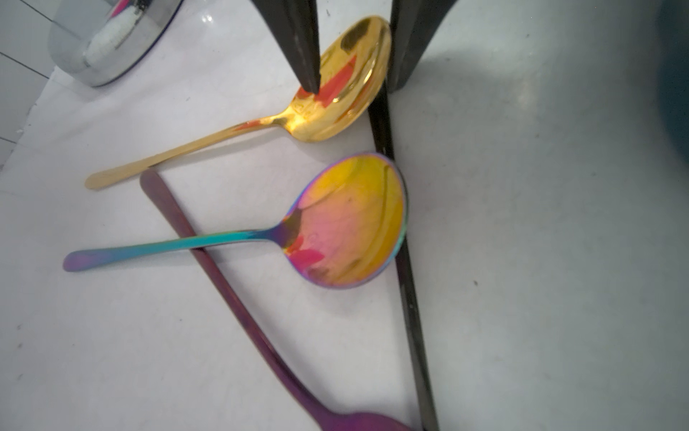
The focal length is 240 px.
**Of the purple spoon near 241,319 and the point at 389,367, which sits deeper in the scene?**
The purple spoon near 241,319.

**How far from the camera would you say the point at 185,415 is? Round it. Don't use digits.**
Four inches.

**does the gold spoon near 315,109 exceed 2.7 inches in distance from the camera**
Yep.

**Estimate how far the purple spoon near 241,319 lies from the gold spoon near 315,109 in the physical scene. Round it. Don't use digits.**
Three inches.

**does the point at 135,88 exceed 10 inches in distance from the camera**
Nope.

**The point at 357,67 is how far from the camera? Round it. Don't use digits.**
Three inches.

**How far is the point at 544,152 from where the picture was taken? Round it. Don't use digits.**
Three inches.

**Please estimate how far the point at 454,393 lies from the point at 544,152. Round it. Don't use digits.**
Three inches.

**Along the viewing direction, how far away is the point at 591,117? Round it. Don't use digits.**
Three inches.

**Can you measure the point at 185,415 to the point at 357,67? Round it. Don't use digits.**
Five inches.

